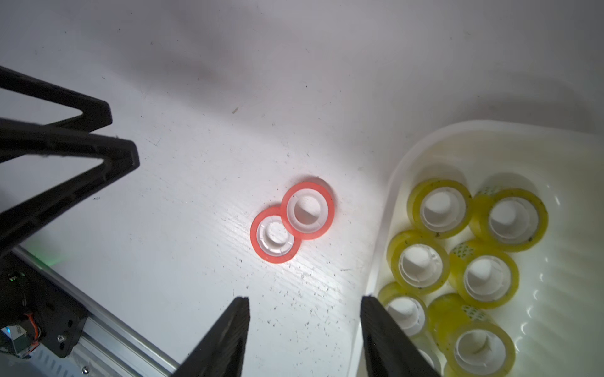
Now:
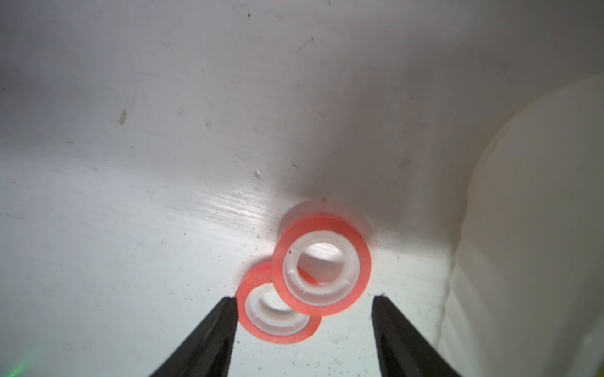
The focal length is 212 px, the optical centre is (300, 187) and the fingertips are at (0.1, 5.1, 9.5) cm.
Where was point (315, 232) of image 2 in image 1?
[307, 190]
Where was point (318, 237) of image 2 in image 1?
[309, 193]
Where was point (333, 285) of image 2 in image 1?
[311, 224]
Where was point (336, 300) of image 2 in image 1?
[312, 232]
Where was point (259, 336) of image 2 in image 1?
[258, 252]
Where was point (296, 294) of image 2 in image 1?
[290, 222]
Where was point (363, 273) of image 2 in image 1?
[329, 219]
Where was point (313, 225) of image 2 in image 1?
[308, 186]
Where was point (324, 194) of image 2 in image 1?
[319, 174]
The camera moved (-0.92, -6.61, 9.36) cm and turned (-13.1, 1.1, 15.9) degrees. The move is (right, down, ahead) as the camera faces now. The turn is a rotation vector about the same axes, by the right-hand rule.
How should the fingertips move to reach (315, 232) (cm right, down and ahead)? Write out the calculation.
In image 1: (307, 190)
Lens distortion: small
With the camera's turn undone = (307, 190) rotated by (13.1, -1.1, -15.9) degrees = (297, 140)
Disparity in y = 140 - 232 = -92 px
Pixels from centre = 140 - 187 = -47 px
Depth = (focal length * move down - pixels from centre * move ahead) / disparity = (212 * (-6.61) - (-47) * 9.36) / (-92) = (-1401.32 - (-439.92)) / (-92) = -961.4 / (-92) = 10.4 cm
Right of the camera = (x - centre x) * depth / focal length = (315 - 300) * 10.4 / 212 = 0.7 cm
Down from the camera = (y - centre y) * depth / focal length = (232 - 187) * 10.4 / 212 = 2.2 cm
From the fingertips = (right, down, depth) - fingertips = (0.7, 2.2, 10.4) - (0.1, 5.1, 9.5) = (0.6, -2.9, 0.9) cm
Between the fingers? no
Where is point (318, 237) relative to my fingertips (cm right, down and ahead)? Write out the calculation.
In image 1: (309, 193)
Lens distortion: small
With the camera's turn undone = (309, 193) rotated by (13.1, -1.1, -15.9) degrees = (300, 142)
Disparity in y = 142 - 237 = -95 px
Pixels from centre = 142 - 187 = -45 px
Depth = (focal length * move down - pixels from centre * move ahead) / disparity = (212 * (-6.61) - (-45) * 9.36) / (-95) = (-1401.32 - (-421.2)) / (-95) = -980.12 / (-95) = 10.3 cm
Right of the camera = (x - centre x) * depth / focal length = (318 - 300) * 10.3 / 212 = 0.9 cm
Down from the camera = (y - centre y) * depth / focal length = (237 - 187) * 10.3 / 212 = 2.4 cm
From the fingertips = (right, down, depth) - fingertips = (0.9, 2.4, 10.3) - (0.1, 5.1, 9.5) = (0.8, -2.7, 0.8) cm
Between the fingers? no
